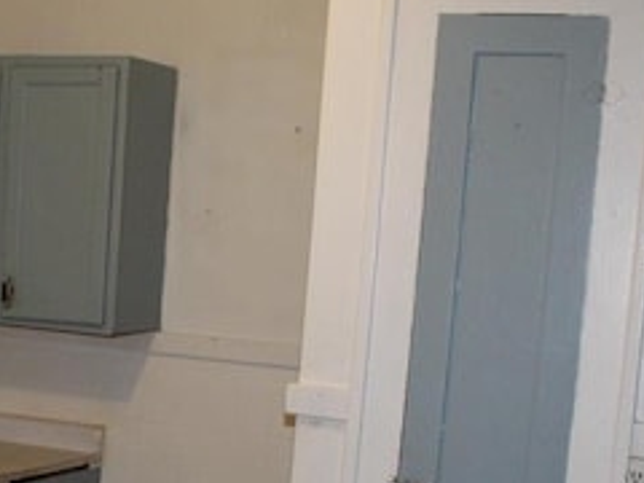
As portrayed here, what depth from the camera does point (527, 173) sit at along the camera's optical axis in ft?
8.93

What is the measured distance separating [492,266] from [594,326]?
0.22 metres

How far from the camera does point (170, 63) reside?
4049 mm

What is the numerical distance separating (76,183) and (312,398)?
1295mm

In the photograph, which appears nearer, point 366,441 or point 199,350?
point 366,441

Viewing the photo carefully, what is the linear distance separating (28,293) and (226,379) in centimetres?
64

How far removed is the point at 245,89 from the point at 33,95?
2.03ft

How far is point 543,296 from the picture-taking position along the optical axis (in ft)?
8.87

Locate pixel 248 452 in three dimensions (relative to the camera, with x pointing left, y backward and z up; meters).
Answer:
(0.22, -3.92, -0.62)

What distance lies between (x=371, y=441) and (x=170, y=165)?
1.52m

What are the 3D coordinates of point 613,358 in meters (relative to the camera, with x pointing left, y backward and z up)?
(-0.55, -2.66, -0.23)

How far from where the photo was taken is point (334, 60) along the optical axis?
2828 mm

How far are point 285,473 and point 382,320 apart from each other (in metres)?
1.25

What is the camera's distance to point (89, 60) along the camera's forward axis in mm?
3785

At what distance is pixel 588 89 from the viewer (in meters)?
2.69

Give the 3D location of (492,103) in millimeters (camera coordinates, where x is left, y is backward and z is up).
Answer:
(-327, -2739, 267)

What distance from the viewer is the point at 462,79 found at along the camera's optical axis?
2.75 meters

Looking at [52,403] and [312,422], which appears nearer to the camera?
[312,422]

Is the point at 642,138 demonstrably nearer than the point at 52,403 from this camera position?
Yes

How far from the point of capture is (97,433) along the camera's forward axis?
4030 mm

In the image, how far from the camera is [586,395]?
105 inches
